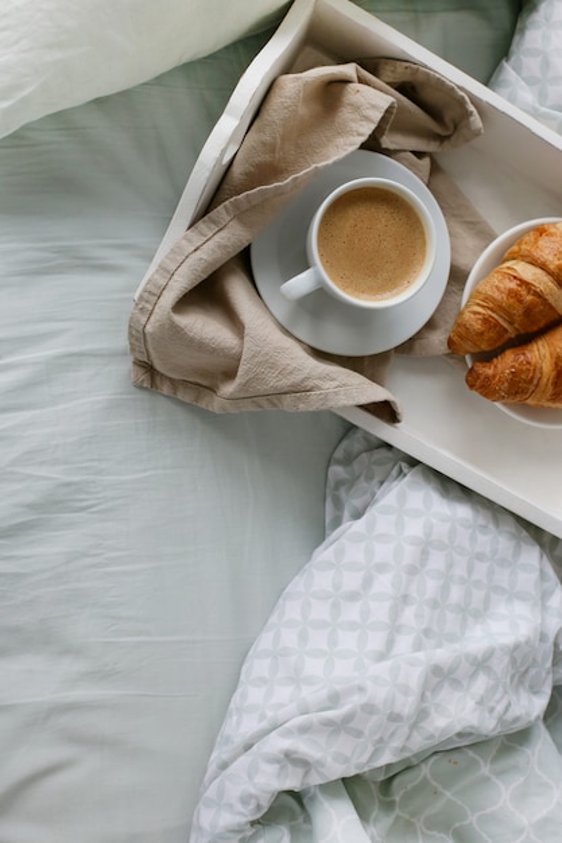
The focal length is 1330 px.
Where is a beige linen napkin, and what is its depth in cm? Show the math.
Pixel: (262, 178)
Endpoints: (186, 399), (423, 68)
Span in pixels = sqrt((423 - 186)^2 + (399 - 68)^2) = 407 px
Real span ≈ 30.3 cm
Distance from the camera = focal length * real span / span in pixels = 1330 * 30.3 / 407 = 99.0 cm
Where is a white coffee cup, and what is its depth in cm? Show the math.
Pixel: (368, 245)
Endpoints: (285, 296), (427, 209)
Span in pixels = sqrt((427 - 285)^2 + (296 - 209)^2) = 167 px
Real span ≈ 12.5 cm
Distance from the camera = focal length * real span / span in pixels = 1330 * 12.5 / 167 = 99.6 cm
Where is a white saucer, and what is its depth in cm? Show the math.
Pixel: (321, 306)
Endpoints: (337, 163), (345, 354)
Span in pixels = sqrt((345 - 337)^2 + (354 - 163)^2) = 191 px
Real span ≈ 14.8 cm
Distance from the camera = focal length * real span / span in pixels = 1330 * 14.8 / 191 = 103.1 cm
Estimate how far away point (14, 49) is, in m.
0.933
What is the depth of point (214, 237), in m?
0.977
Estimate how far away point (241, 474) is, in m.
1.042
